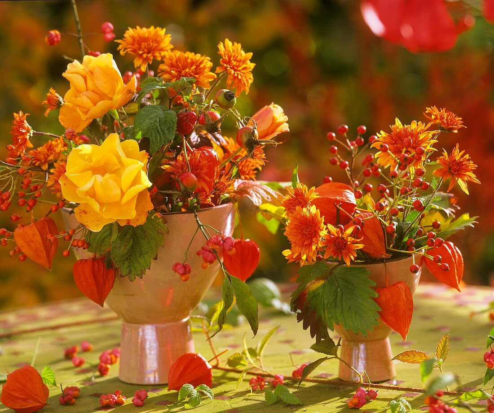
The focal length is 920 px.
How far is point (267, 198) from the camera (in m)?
0.91
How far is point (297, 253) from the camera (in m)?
0.80
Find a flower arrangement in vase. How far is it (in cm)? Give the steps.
Pixel: (374, 239)
Endpoints: (307, 371), (428, 108)
Apparent span = √((428 - 307)² + (371 - 108)²) = 289 px
Physical span ≈ 26.6 cm
Depth = focal length × physical span / apparent span = 920 × 26.6 / 289 = 84.7 cm
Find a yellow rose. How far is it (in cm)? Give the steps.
Pixel: (108, 183)
Endpoints: (86, 145), (134, 226)
Apparent span = √((134 - 86)² + (226 - 145)²) = 94 px
Physical span ≈ 8.1 cm
Depth = focal length × physical span / apparent span = 920 × 8.1 / 94 = 79.3 cm
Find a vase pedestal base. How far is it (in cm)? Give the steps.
Pixel: (152, 350)
Endpoints: (118, 373), (189, 326)
Apparent span = √((189 - 118)² + (373 - 326)²) = 85 px
Physical span ≈ 8.6 cm
Depth = focal length × physical span / apparent span = 920 × 8.6 / 85 = 93.1 cm
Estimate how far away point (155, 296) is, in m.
0.90
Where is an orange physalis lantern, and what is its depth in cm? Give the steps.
Pixel: (396, 306)
Endpoints: (391, 285), (403, 341)
Apparent span = √((403 - 391)² + (341 - 285)²) = 57 px
Physical span ≈ 5.2 cm
Depth = focal length × physical span / apparent span = 920 × 5.2 / 57 = 83.9 cm
